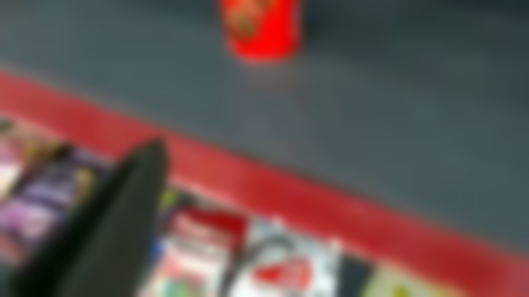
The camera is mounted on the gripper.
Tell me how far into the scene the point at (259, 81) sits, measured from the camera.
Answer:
423 millimeters
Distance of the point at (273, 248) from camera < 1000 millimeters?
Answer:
Yes
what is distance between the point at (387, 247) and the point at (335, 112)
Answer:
120 millimeters
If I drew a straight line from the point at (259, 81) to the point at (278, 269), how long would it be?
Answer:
377 millimeters
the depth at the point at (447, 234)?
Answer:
296 millimeters
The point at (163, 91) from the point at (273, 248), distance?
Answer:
386 millimeters
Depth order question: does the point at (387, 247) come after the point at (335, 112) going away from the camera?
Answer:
No
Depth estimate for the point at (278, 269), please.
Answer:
716 millimeters
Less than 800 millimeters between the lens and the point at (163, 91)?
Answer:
Yes
